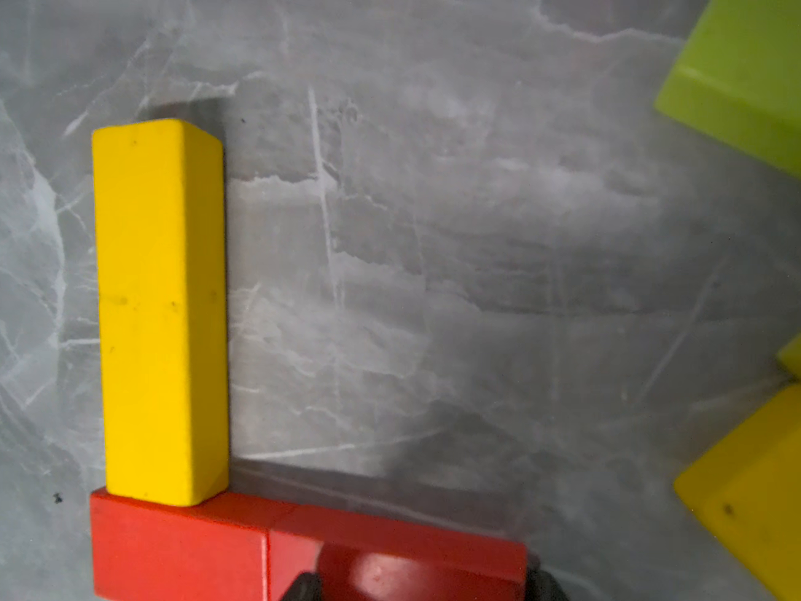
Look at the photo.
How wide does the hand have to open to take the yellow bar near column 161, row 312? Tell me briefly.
Looks like 33 mm.
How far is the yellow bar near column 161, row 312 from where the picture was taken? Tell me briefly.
Approximately 104 mm.
